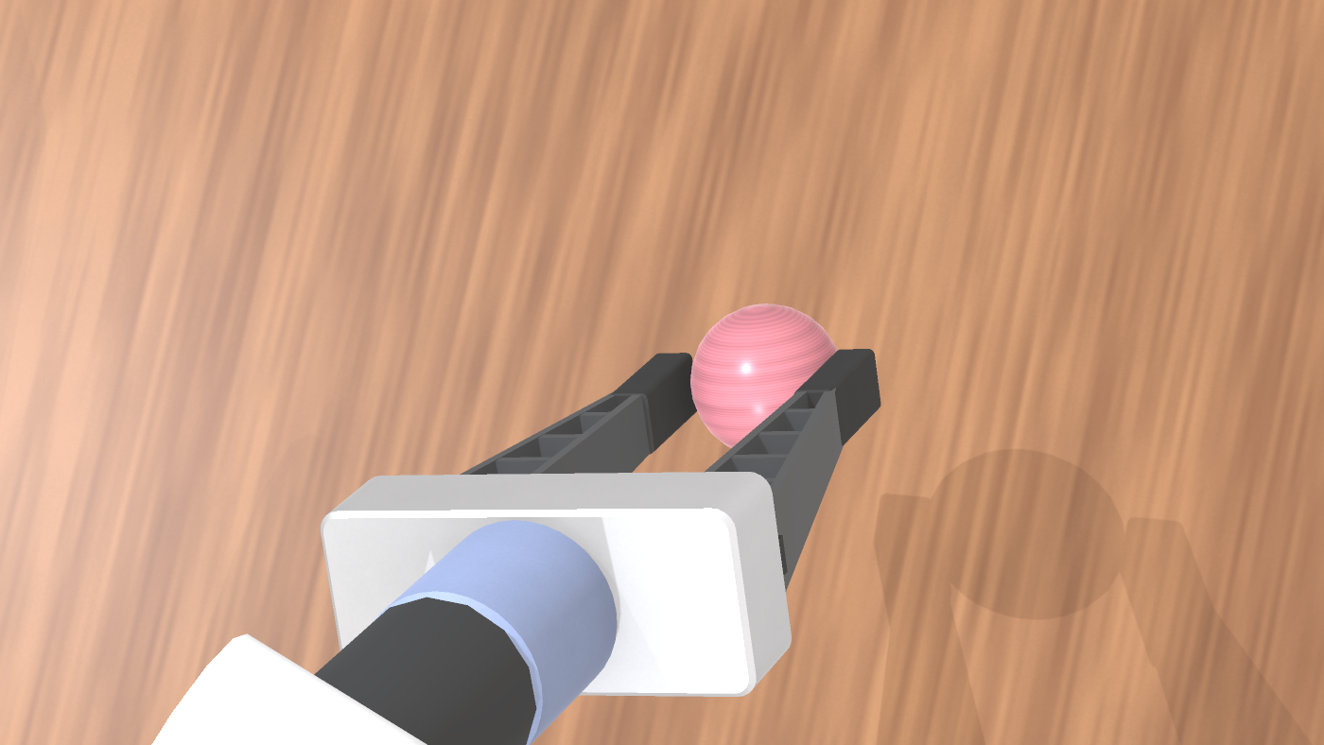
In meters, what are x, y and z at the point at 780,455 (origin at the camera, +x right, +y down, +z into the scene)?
(0.027, 0.019, 0.980)

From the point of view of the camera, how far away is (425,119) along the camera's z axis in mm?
1197

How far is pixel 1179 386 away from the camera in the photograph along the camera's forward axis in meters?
1.182

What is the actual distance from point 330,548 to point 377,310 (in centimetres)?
24.7

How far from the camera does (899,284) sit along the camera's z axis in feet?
3.897

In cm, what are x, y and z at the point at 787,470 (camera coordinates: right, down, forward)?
(2.8, 2.2, 96.7)

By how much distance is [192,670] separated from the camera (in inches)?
46.09

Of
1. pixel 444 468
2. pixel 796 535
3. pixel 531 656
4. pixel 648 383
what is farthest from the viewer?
pixel 444 468

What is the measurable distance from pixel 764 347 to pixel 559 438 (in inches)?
2.47

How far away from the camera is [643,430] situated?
104.6 cm

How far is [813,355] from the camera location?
1.055 m

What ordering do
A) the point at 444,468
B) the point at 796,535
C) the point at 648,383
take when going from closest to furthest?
the point at 796,535, the point at 648,383, the point at 444,468

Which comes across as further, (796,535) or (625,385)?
(625,385)

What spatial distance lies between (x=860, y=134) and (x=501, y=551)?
1.039ft

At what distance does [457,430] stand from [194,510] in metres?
0.074

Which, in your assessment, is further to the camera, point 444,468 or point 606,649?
point 444,468

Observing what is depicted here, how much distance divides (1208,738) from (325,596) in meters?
0.238

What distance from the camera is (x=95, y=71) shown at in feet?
3.939

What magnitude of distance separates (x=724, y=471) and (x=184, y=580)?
244 mm

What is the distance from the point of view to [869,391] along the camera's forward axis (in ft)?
3.449

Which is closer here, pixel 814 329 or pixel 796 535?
pixel 796 535

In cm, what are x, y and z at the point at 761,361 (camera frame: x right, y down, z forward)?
(2.4, -0.3, 105.0)

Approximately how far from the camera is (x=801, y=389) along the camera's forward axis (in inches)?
40.57
